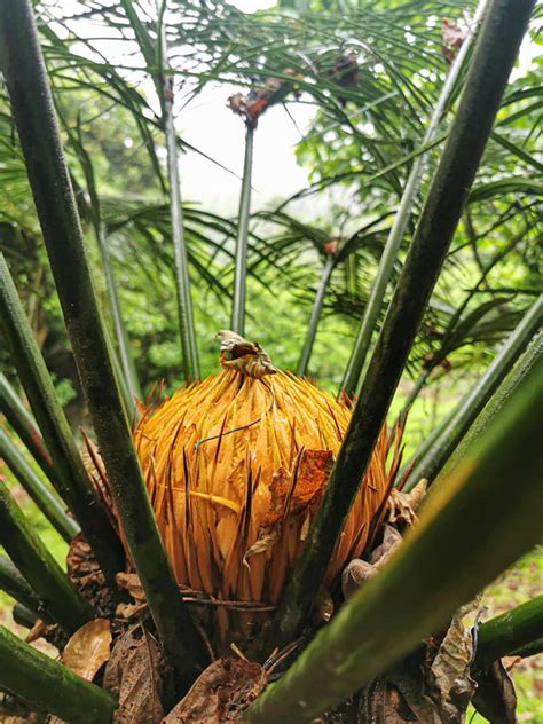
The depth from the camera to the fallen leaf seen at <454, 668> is 75.7 cm.
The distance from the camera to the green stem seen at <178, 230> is 107.7 cm.
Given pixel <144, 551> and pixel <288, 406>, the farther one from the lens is pixel <288, 406>.
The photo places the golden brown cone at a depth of 77.8 cm.
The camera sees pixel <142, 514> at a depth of 69.7 cm.
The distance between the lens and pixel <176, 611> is 75.7 cm.
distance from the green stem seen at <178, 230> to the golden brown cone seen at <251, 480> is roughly 40.7 cm
